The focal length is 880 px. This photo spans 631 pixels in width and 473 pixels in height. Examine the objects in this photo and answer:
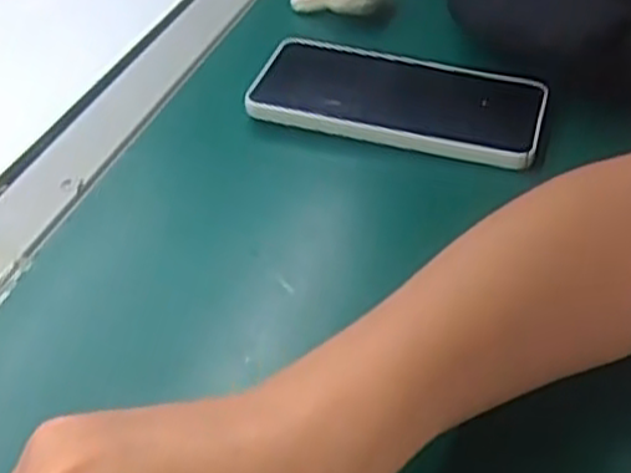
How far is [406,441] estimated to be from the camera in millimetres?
266

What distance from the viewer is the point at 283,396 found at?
0.860ft

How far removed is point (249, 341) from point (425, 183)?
0.479 ft

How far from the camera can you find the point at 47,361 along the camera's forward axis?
1.286 feet

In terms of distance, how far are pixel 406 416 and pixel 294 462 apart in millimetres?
40

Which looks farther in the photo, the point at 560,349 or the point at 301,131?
the point at 301,131

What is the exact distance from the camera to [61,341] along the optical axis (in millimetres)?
399

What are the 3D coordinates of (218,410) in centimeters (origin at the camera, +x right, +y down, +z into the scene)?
(-2.8, 5.0, 25.7)

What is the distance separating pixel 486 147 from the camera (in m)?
0.47

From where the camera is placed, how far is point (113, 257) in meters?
0.43

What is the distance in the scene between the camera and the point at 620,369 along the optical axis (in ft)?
1.13

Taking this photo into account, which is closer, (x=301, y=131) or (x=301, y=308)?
(x=301, y=308)

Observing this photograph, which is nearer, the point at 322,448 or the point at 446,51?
the point at 322,448

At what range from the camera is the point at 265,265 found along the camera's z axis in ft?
1.41

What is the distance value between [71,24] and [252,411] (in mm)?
597

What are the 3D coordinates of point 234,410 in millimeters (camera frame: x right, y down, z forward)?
(-23, 50, 258)

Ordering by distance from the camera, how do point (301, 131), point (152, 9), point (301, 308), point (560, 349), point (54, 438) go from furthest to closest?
1. point (152, 9)
2. point (301, 131)
3. point (301, 308)
4. point (560, 349)
5. point (54, 438)

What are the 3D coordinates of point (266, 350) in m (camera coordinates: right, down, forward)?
(-0.021, 0.050, 0.388)

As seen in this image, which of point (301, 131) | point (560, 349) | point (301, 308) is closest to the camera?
point (560, 349)

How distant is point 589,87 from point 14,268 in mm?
323

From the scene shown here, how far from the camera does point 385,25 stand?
0.57 metres

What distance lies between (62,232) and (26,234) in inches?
1.00

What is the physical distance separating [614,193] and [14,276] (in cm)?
27.5
